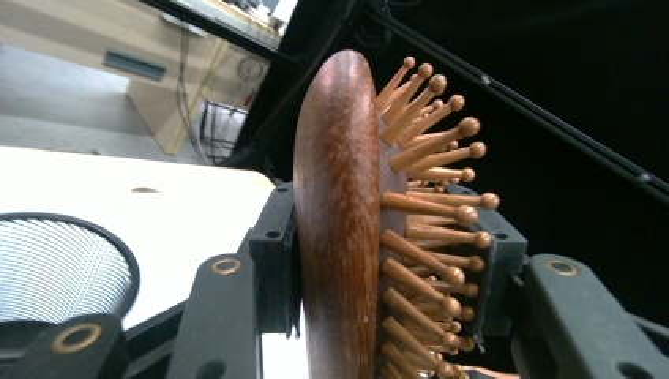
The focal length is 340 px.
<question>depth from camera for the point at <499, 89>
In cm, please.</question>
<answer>105.2 centimetres.</answer>
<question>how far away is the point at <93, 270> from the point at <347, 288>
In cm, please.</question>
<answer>About 20.0 centimetres.</answer>
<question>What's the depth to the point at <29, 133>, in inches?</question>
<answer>48.5 inches from the camera.</answer>
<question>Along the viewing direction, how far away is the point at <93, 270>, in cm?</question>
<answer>The point at <93, 270> sits about 20.2 centimetres away.</answer>
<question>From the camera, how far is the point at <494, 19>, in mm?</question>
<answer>I'd estimate 1099 millimetres.</answer>
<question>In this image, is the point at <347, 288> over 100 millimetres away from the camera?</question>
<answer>no</answer>
